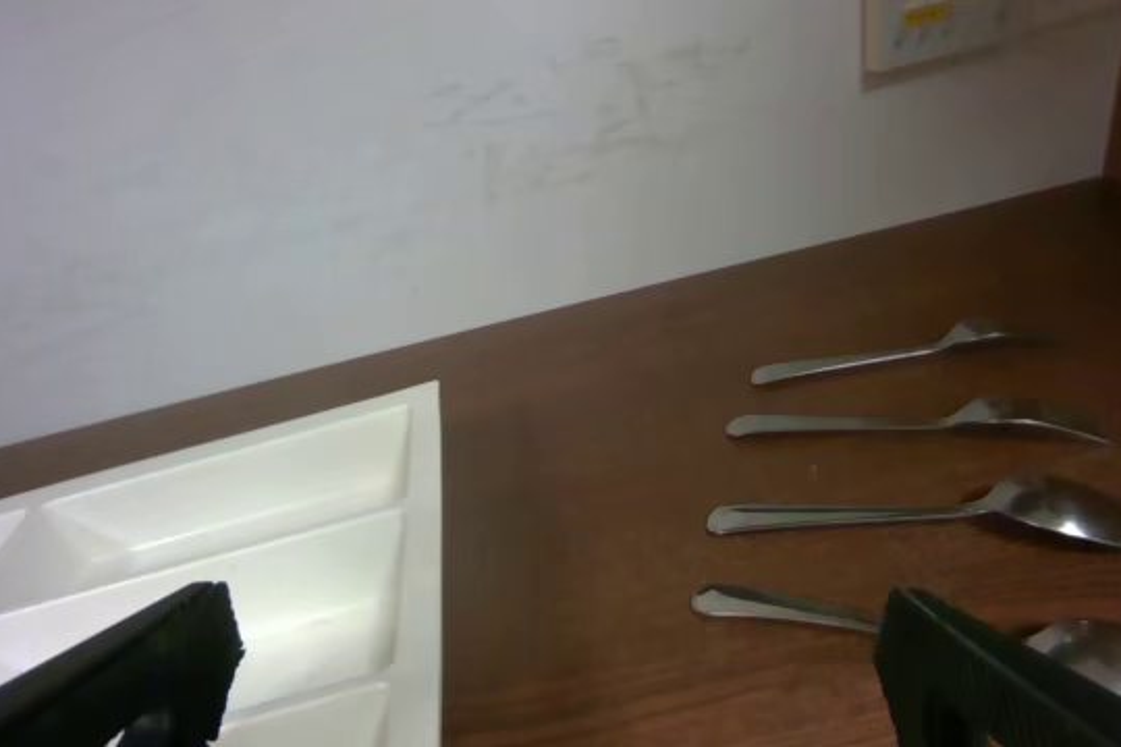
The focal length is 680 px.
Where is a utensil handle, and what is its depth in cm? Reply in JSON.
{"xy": [725, 600], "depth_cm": 29.7}
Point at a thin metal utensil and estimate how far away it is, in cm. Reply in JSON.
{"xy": [987, 416], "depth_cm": 36.0}
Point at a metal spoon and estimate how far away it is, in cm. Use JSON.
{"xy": [1051, 505], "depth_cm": 29.1}
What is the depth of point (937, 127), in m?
0.57
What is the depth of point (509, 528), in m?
0.37
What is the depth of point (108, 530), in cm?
41.4
